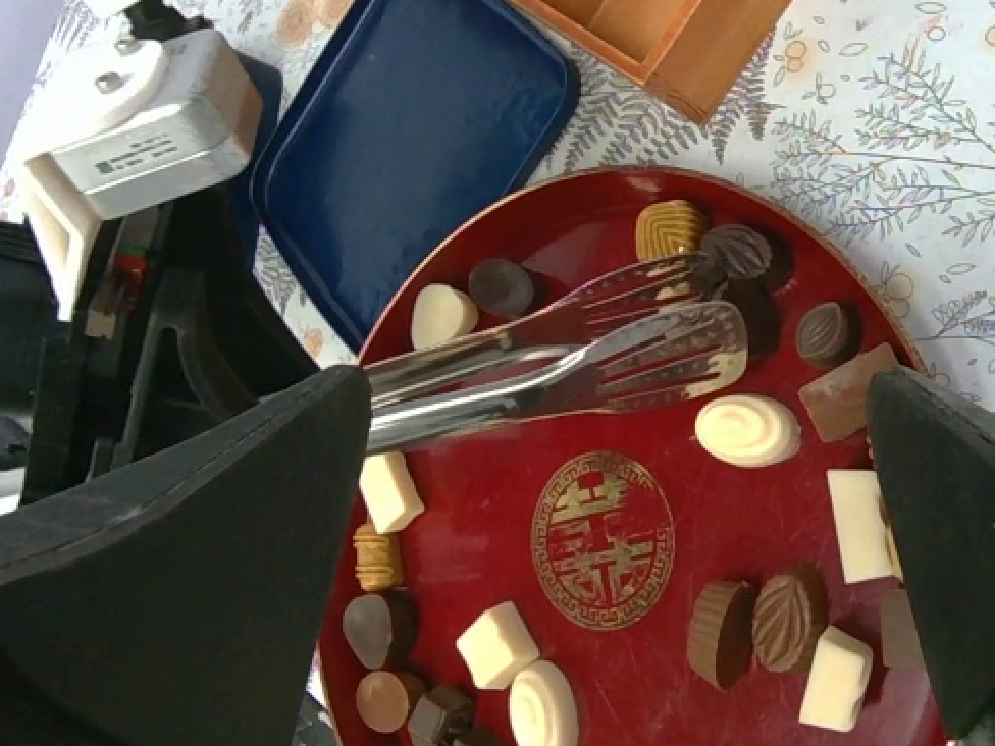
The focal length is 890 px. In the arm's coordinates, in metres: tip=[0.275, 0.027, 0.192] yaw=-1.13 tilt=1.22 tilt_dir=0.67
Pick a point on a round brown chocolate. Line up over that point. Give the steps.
Round brown chocolate: at (502, 284)
Where the gripper would land: (917, 458)
Offset right in the picture ≈ -0.169 m
Offset up in the picture ≈ 0.083 m
Picture right, in the arm's axes = (cos(yaw), sin(yaw)) = (cos(-1.13), sin(-1.13)) = (0.427, -0.904)
Picture up, in the arm's axes = (-sin(yaw), cos(yaw)) = (0.904, 0.427)
Move = offset right * picture right + offset up * picture up = -0.169 * (0.427, -0.904) + 0.083 * (0.904, 0.427) = (0.003, 0.188) m
New position = tip + move = (0.275, 0.027) + (0.003, 0.188) = (0.278, 0.215) m
Distance to move = sqrt(0.003^2 + 0.188^2) = 0.188 m
Lined up before moving (within 0.02 m)? 0.188 >= 0.02, so no
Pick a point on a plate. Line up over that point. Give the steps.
Plate: at (694, 522)
Where the gripper would land: (917, 458)
Offset right in the picture ≈ -0.086 m
Offset up in the picture ≈ -0.020 m
Picture right, in the arm's axes = (cos(yaw), sin(yaw)) = (cos(-1.13), sin(-1.13)) = (0.427, -0.904)
Picture up, in the arm's axes = (-sin(yaw), cos(yaw)) = (0.904, 0.427)
Move = offset right * picture right + offset up * picture up = -0.086 * (0.427, -0.904) + (-0.020) * (0.904, 0.427) = (-0.055, 0.069) m
New position = tip + move = (0.275, 0.027) + (-0.055, 0.069) = (0.220, 0.096) m
Distance to move = sqrt((-0.055)^2 + 0.069^2) = 0.088 m
Lined up before moving (within 0.02 m)? 0.088 >= 0.02, so no
